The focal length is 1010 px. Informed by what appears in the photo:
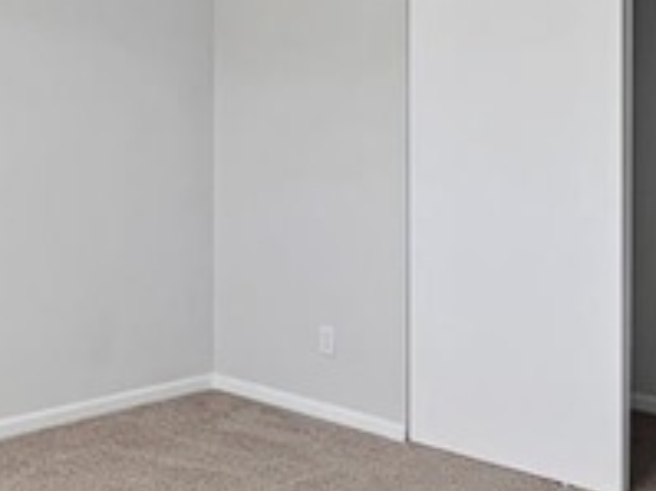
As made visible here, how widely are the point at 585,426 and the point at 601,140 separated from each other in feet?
3.23

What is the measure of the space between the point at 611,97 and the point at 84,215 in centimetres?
217

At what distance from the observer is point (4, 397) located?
4.03 metres

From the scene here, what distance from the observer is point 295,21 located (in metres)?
4.37

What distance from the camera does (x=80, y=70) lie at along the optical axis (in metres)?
4.16

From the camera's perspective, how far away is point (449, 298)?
3.97m

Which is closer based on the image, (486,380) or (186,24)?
(486,380)

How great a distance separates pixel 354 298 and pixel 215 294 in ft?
2.73

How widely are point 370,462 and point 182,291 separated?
4.32 feet

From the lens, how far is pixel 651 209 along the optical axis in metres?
4.64

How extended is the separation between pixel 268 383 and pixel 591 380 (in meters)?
1.57

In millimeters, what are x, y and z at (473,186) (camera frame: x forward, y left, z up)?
(3844, -534, 232)

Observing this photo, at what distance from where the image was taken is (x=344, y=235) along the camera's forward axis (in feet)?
14.1

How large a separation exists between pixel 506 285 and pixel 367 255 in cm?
65

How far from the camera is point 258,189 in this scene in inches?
181

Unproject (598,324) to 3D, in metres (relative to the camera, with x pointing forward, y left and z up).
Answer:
(3.56, -0.91, -0.26)

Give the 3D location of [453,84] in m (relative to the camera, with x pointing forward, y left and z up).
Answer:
(3.85, -0.47, 0.62)

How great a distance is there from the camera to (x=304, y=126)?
4.38m

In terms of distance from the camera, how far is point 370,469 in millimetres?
3758
